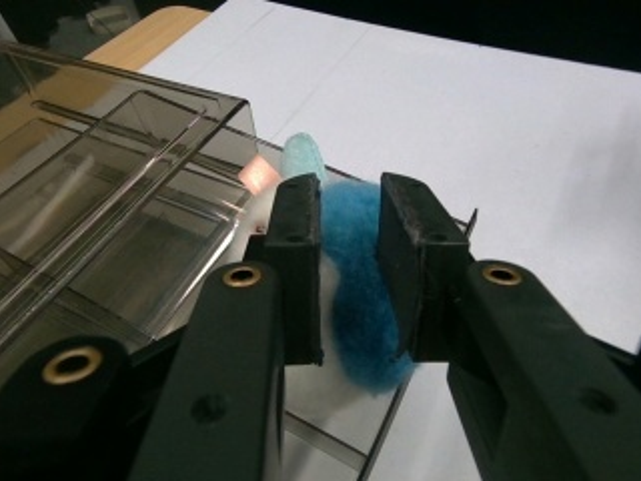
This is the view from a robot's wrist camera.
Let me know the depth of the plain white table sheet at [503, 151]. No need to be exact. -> 29 centimeters.
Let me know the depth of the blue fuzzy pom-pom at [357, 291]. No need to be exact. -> 10 centimeters.
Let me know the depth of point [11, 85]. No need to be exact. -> 20 centimeters.
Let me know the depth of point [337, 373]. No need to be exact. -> 10 centimeters.
